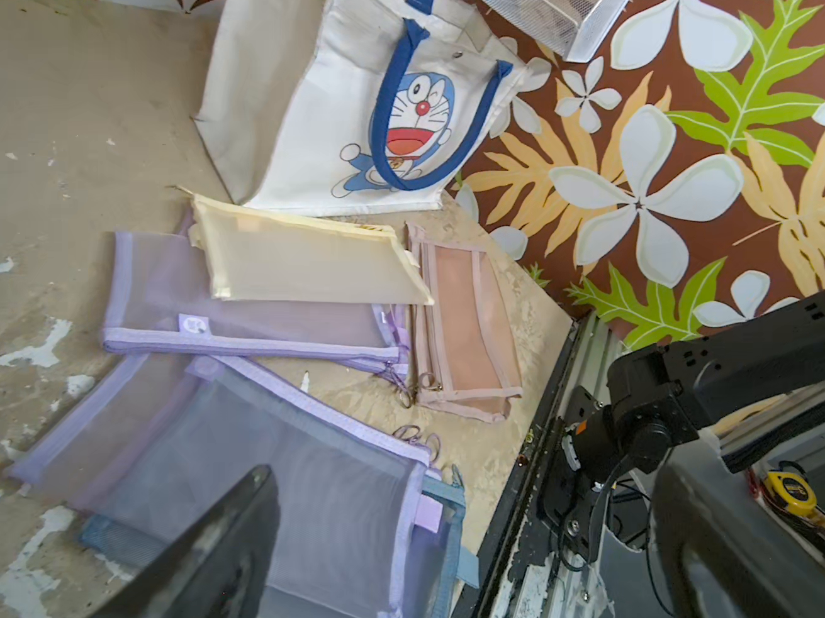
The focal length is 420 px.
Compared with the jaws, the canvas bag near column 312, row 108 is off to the left.
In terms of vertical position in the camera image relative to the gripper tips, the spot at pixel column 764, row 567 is further down.
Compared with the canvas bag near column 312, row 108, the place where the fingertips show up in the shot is lower.
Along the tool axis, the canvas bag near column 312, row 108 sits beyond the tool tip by 33.9 centimeters.
